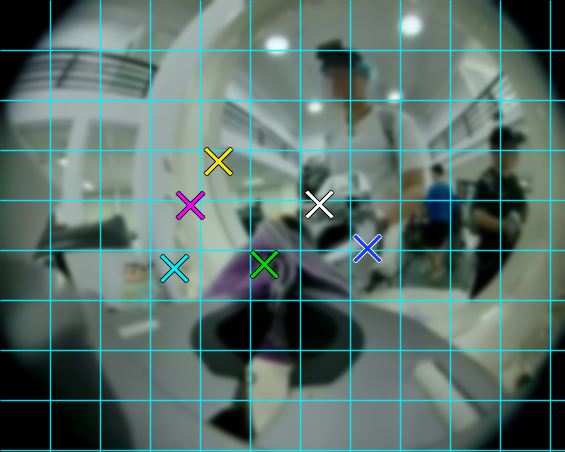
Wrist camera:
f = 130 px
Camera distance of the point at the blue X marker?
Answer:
13 centimetres
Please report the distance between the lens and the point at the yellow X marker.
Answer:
18 centimetres
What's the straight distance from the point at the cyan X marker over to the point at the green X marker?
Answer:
24 centimetres
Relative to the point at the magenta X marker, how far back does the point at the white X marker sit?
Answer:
6 centimetres
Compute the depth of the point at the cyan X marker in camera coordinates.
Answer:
22 centimetres
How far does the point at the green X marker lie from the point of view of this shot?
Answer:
10 centimetres
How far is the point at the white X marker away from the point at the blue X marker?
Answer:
11 centimetres
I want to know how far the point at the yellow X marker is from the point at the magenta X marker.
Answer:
8 centimetres
